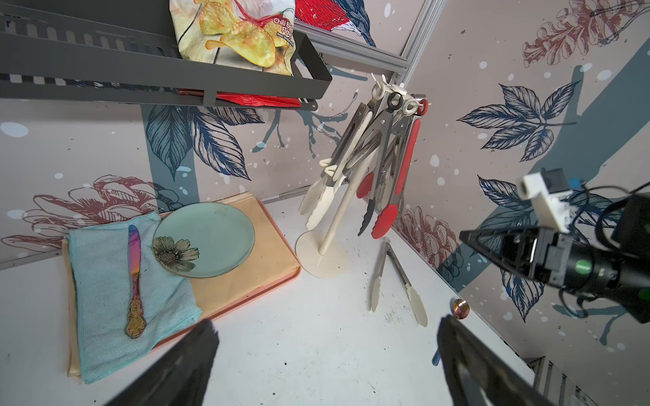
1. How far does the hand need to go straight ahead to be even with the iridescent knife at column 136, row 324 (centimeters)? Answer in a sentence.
It's 17.6 cm.
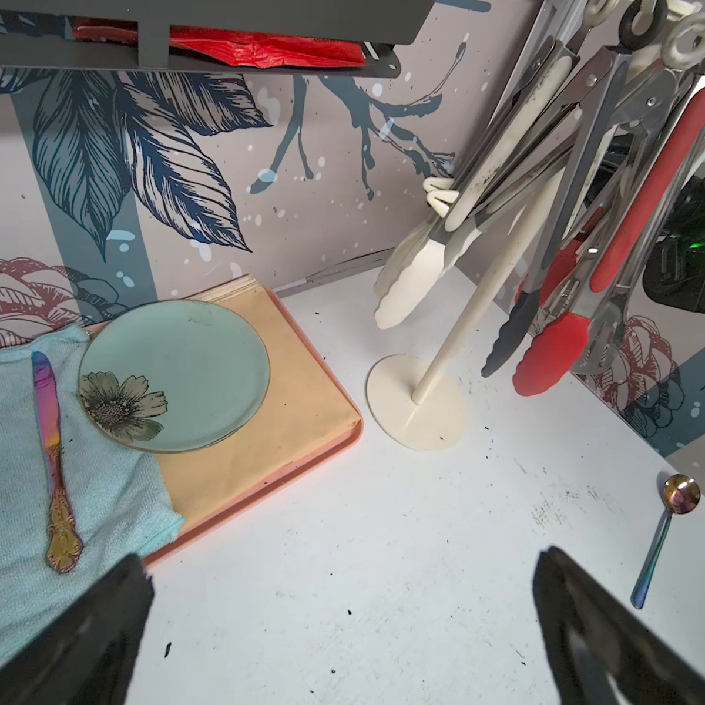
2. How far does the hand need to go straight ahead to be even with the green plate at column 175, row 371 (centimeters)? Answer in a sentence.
It's 33.2 cm.
